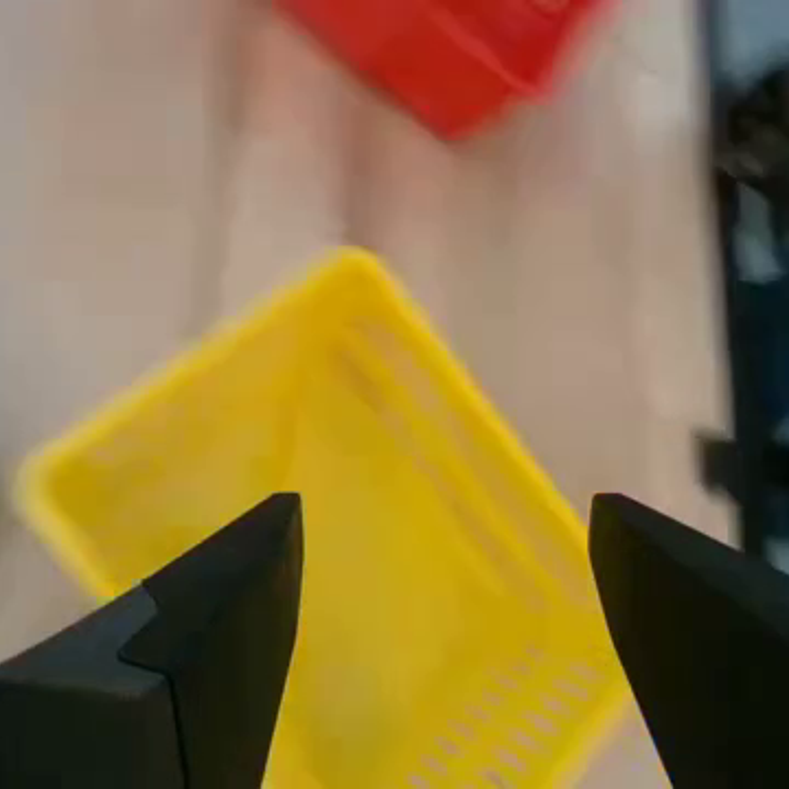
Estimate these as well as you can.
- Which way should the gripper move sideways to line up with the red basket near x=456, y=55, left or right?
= right
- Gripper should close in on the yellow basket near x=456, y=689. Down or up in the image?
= down
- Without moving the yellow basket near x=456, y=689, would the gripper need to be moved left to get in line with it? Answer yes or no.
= No.
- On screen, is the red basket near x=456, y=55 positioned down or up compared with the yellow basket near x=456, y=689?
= up
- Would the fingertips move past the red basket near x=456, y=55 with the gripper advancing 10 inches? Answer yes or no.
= Yes.
